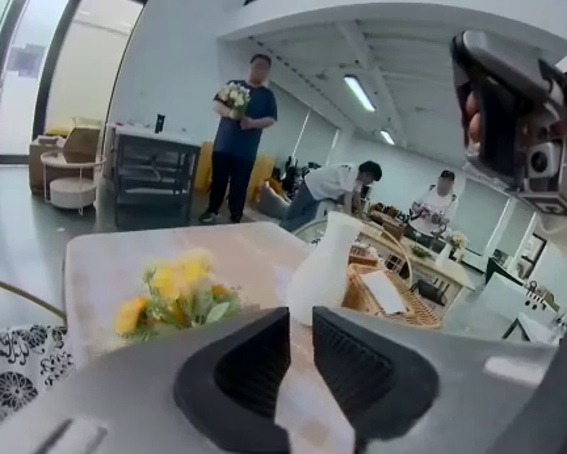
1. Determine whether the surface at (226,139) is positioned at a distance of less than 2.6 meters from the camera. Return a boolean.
True
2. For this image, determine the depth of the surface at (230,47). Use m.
~2.36 meters.
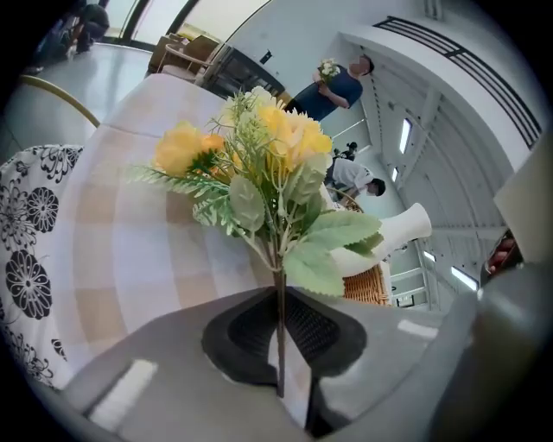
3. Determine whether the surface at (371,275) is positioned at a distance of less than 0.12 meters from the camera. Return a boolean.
False
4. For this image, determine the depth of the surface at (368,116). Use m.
~2.89 meters.
